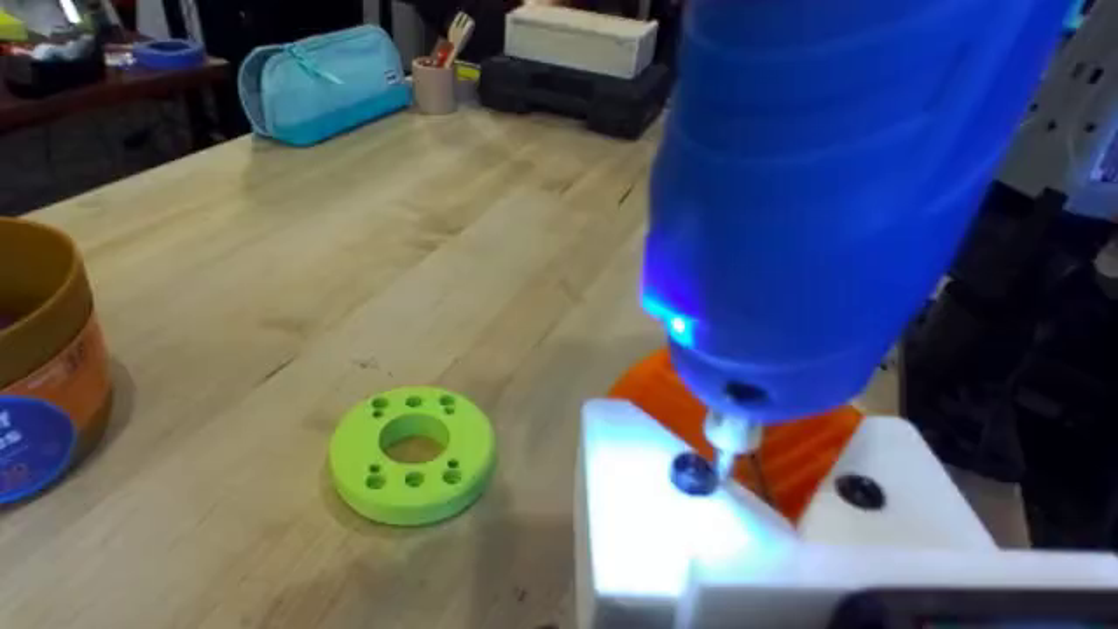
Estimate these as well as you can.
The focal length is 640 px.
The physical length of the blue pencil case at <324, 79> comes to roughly 20.0 centimeters.
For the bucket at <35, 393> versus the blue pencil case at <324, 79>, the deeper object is the blue pencil case.
